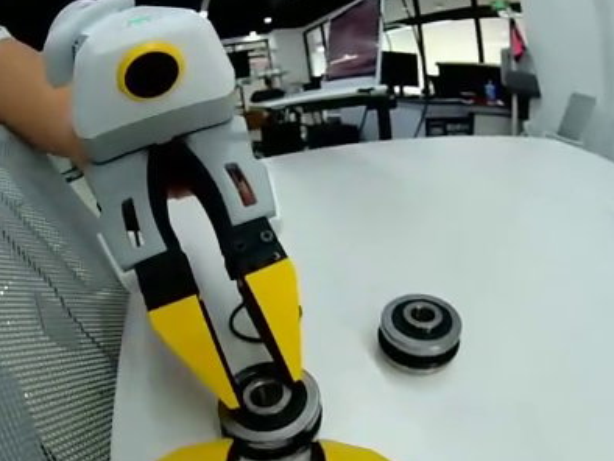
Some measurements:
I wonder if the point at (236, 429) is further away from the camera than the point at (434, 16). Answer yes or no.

No.

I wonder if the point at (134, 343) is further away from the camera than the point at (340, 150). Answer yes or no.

No.

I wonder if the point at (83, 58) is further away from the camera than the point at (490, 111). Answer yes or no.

No.

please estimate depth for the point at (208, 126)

13.6 centimeters.

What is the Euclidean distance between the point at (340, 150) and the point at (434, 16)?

361.2 centimeters.

